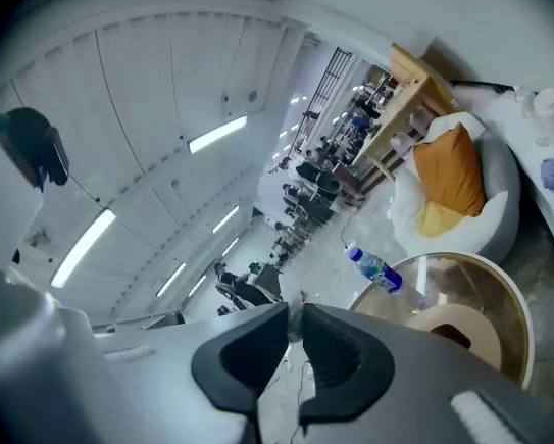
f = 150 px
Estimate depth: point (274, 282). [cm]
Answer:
I'd say 290.7 centimetres.
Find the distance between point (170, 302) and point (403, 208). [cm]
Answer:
Around 620.7 centimetres, point to point.
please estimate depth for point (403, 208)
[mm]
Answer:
Point (403, 208) sits about 857 millimetres away.
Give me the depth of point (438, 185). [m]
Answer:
Estimated at 0.514 metres.
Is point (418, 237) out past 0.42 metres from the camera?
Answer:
yes
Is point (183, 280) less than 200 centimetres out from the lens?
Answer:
no
